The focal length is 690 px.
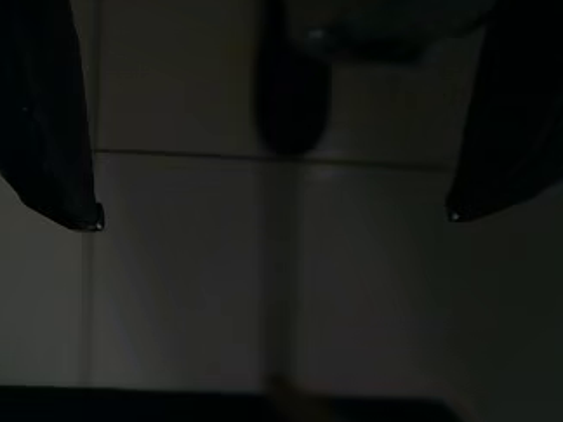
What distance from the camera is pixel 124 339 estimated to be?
666 millimetres

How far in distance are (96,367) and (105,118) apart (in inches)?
9.66

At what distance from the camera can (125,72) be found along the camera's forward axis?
679mm

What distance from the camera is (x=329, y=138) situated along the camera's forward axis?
69.3cm

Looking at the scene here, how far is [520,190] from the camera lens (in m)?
0.102

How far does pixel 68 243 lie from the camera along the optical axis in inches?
26.17

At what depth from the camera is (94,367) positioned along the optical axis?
26.06 inches

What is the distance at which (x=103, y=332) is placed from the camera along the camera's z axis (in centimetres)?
66.4

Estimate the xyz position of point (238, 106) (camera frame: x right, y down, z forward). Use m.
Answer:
(-0.043, -0.100, 0.687)

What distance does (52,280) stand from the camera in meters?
0.661

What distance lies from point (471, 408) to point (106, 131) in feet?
1.523

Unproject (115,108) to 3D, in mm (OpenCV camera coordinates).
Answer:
(-162, -99, 676)

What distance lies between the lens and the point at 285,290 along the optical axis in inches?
26.93

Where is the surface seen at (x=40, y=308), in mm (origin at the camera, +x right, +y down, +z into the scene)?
(-238, 96, 659)

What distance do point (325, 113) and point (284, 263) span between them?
151 mm
